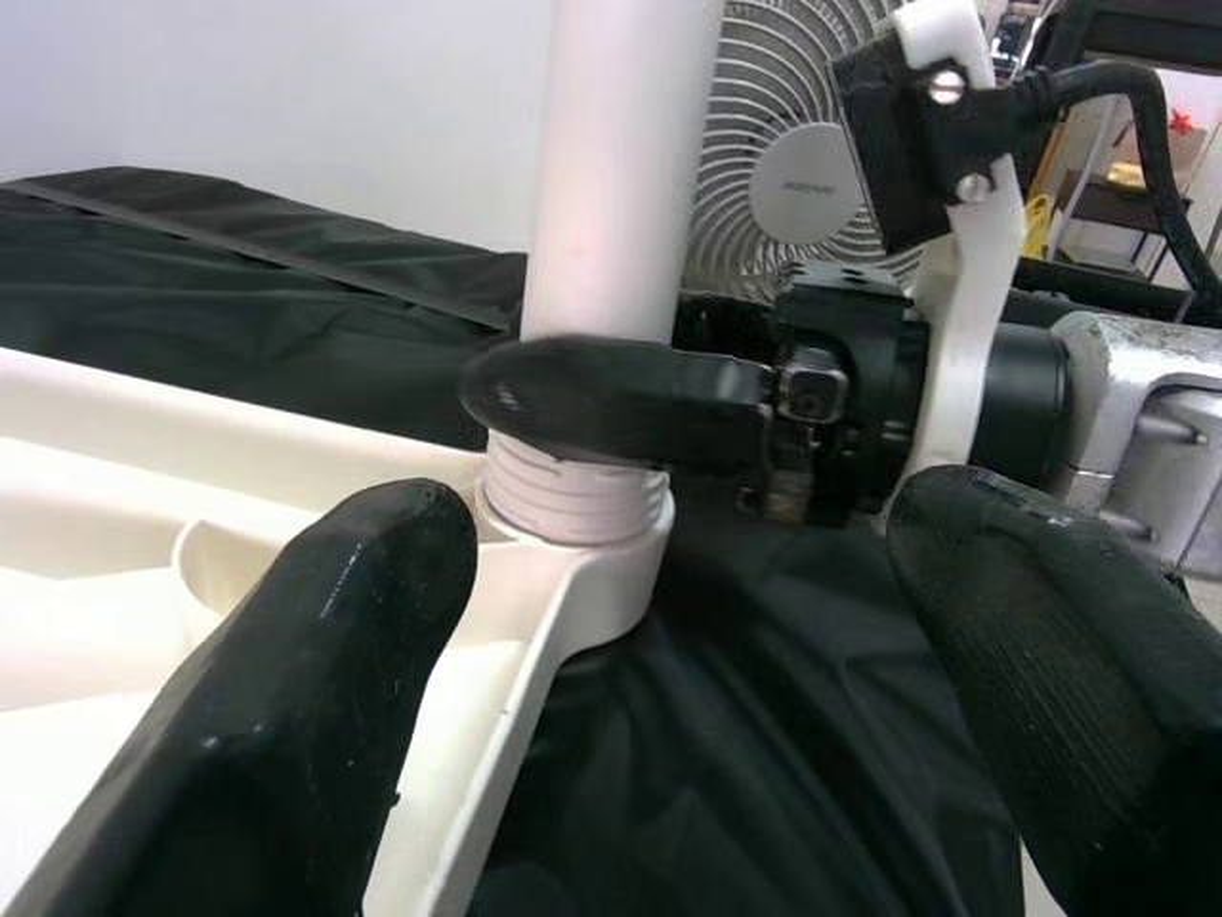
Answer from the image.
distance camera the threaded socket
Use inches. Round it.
8 inches
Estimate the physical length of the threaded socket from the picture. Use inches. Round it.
2 inches
